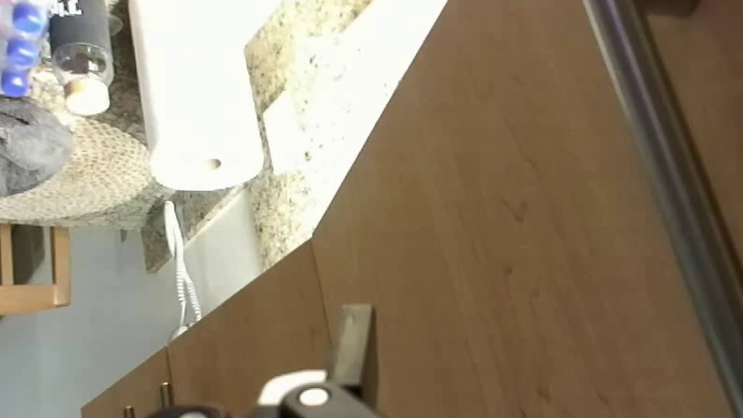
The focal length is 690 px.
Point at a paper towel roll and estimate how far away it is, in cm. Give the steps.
Location: (195, 82)
Edges: (140, 87), (248, 71)
Size in the image = sqrt((248 - 140)^2 + (87 - 71)^2) = 109 px
True size: about 15.3 cm
Depth = focal length * true size / size in the image = 690 * 15.3 / 109 = 96.9 cm
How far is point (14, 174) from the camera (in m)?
1.100
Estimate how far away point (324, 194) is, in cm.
102.4
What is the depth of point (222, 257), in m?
1.279
